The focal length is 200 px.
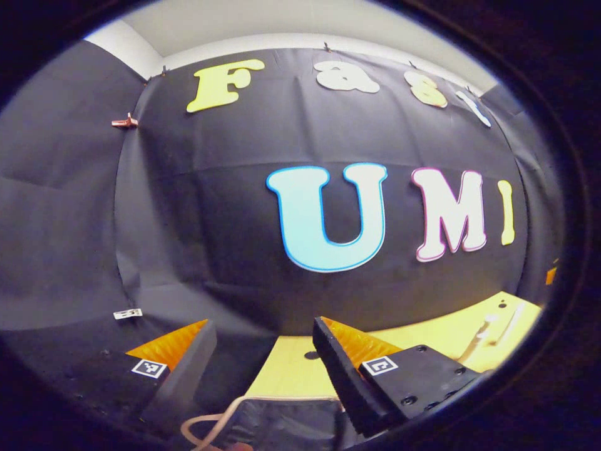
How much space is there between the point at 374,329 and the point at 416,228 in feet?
1.299

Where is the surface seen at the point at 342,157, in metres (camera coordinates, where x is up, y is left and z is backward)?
(0.208, -0.119, -0.520)

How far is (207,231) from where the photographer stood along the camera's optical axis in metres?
0.551

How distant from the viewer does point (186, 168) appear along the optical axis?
52.5cm

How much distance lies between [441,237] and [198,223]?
2.420 feet

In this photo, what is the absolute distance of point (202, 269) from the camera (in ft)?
1.871

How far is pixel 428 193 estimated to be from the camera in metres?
0.503

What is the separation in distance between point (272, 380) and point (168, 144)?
2.983 feet

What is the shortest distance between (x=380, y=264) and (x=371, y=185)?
24.4cm

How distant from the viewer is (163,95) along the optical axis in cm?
48.7

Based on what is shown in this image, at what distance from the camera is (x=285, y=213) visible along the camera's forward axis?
52.5 cm

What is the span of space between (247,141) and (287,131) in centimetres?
11.9

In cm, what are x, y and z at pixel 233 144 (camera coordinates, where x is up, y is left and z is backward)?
(27.0, 18.5, -52.5)

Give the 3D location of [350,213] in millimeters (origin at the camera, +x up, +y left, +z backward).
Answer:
(36, -132, -524)

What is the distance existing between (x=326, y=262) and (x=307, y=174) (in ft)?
0.885

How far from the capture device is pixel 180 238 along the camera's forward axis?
0.545 metres

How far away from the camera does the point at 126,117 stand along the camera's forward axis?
1.440 feet

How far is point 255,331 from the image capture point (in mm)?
626
